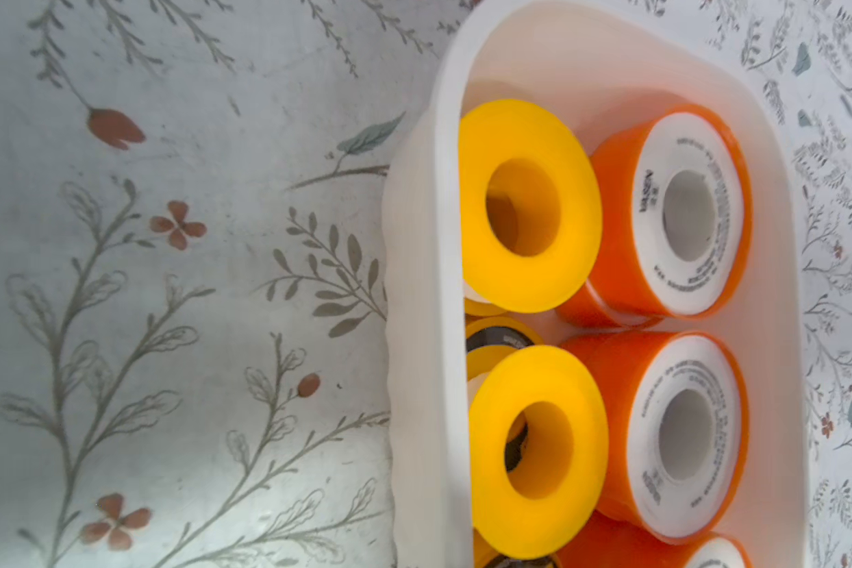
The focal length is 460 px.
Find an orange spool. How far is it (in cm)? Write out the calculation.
Position in the image: (669, 380)
Opposite edges: (645, 332), (691, 538)
Apparent span = √((691 - 645)² + (538 - 332)²) = 211 px
Actual span ≈ 7.1 cm
Distance from the camera = focal length · actual span / apparent span = 460 · 7.1 / 211 = 15.5 cm
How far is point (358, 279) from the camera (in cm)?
15.5
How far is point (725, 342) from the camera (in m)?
0.184
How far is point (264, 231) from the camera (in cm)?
14.0
